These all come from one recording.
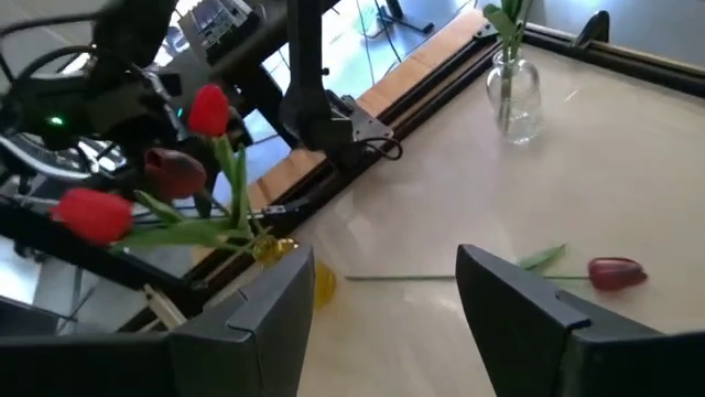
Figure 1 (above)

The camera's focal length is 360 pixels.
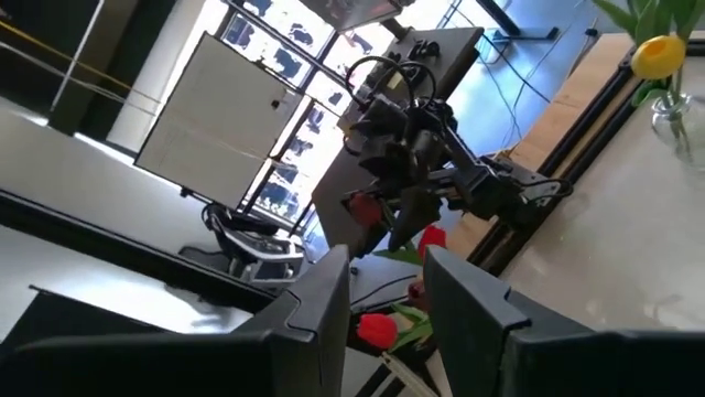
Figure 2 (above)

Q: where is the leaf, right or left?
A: Right
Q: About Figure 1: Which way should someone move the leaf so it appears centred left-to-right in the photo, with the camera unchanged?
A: Left
